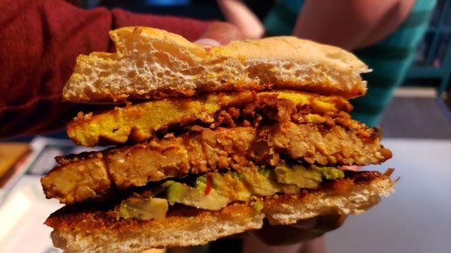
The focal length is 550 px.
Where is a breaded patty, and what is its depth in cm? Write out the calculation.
Location: (209, 158)
Edge pixels: (43, 179), (377, 137)
Size in the image = sqrt((377 - 43)^2 + (179 - 137)^2) = 337 px
Physical size: about 11.1 cm
Depth = focal length * physical size / size in the image = 550 * 11.1 / 337 = 18.1 cm
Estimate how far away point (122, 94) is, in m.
0.177
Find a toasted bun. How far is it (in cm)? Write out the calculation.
Location: (210, 67)
Edge pixels: (74, 70), (365, 65)
Size in the image = sqrt((365 - 74)^2 + (70 - 65)^2) = 291 px
Physical size: about 9.5 cm
Depth = focal length * physical size / size in the image = 550 * 9.5 / 291 = 18.0 cm
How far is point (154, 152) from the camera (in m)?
0.176
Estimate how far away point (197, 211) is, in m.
0.184
